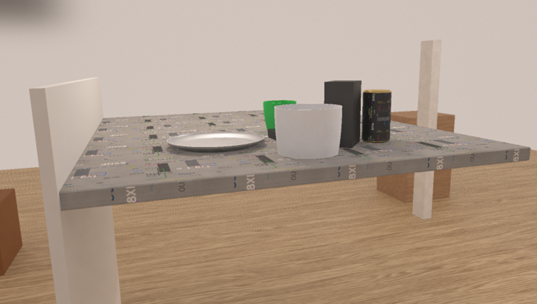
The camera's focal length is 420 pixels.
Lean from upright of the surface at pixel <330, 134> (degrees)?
4

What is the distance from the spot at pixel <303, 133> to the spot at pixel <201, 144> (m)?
0.29

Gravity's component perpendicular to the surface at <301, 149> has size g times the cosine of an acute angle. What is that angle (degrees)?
84

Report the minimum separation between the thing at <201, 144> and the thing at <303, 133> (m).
0.05

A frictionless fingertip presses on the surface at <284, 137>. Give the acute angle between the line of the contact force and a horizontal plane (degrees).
5

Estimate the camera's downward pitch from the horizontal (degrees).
11

